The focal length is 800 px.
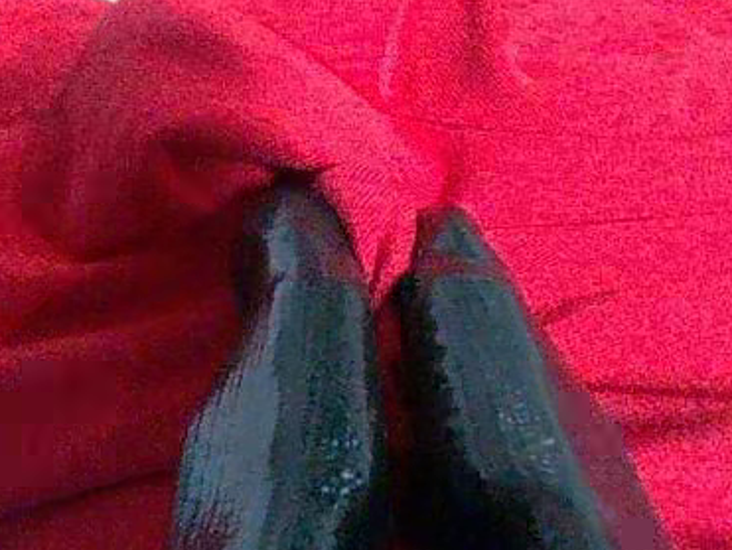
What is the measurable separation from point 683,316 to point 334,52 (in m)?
0.056

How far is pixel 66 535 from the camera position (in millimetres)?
98

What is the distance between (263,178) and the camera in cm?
9.1

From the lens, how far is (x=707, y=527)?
86mm

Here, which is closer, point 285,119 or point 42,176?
point 285,119

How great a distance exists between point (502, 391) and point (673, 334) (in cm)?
4.1

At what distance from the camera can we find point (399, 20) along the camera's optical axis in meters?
0.116

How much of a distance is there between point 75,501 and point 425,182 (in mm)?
58

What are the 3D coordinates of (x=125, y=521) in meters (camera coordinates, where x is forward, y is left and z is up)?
(0.096, 0.029, -0.029)

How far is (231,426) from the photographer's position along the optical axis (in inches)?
2.42

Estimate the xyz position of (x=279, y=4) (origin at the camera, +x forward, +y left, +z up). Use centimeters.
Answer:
(10.9, 1.2, 3.8)

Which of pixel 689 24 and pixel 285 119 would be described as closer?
pixel 285 119

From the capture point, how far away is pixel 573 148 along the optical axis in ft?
0.358

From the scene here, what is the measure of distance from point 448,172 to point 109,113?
0.046 meters

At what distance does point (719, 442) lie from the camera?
0.092 metres

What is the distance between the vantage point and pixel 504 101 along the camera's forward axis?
0.368 ft

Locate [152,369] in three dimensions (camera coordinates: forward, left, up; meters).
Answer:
(0.099, 0.027, -0.012)

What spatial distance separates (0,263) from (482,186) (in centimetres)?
6.7

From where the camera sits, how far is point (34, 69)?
0.458ft

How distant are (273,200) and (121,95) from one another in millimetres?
32
